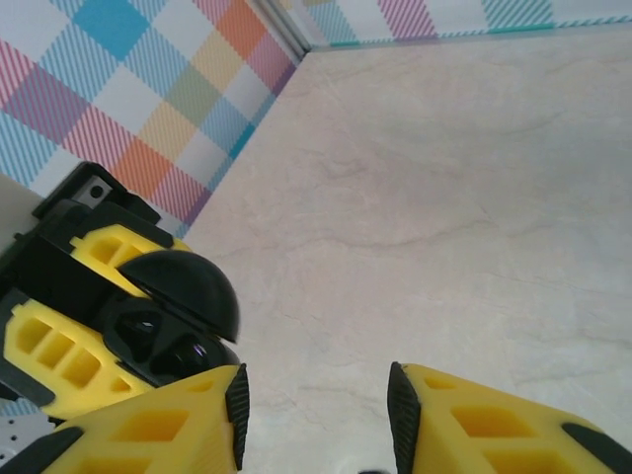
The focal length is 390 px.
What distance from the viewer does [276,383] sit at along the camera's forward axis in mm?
478

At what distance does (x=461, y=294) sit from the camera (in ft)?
1.314

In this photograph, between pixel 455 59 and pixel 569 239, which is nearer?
pixel 569 239

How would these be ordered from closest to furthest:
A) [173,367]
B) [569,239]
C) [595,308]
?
[173,367] → [595,308] → [569,239]

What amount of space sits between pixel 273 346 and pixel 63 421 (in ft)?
1.285

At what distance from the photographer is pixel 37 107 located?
1.967ft

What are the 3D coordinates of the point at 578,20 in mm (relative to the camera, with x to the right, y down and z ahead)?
(336, -274, 484)

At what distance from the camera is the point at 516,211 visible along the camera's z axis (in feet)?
1.338

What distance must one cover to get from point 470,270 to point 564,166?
0.145 meters

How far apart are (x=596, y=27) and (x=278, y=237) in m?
0.484

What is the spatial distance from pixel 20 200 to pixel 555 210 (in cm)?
43.0

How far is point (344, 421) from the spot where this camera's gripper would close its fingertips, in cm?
35.5

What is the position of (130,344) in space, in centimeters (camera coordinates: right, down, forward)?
(-5.9, 3.5, 12.7)

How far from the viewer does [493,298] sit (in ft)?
1.250

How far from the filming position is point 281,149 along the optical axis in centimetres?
70.9

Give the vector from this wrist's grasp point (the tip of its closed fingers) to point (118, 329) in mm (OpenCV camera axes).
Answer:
(-67, -4, 37)

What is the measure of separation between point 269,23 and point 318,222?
1.671 feet

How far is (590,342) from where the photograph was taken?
32.1 centimetres

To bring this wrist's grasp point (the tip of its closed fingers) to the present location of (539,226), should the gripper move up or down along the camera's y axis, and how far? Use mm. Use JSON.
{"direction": "up", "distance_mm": 47}

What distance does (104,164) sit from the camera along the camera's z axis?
68.5 centimetres

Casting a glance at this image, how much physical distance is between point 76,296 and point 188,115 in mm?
663

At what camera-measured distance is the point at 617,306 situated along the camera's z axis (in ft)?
1.056

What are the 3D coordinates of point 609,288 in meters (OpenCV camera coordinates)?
(0.256, 0.043, 0.330)

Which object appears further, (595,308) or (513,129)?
(513,129)

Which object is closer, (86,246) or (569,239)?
(86,246)

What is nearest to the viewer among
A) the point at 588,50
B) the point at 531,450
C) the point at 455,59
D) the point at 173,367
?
the point at 531,450

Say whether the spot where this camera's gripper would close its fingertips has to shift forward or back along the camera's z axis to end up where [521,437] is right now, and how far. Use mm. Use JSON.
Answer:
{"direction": "back", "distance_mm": 34}
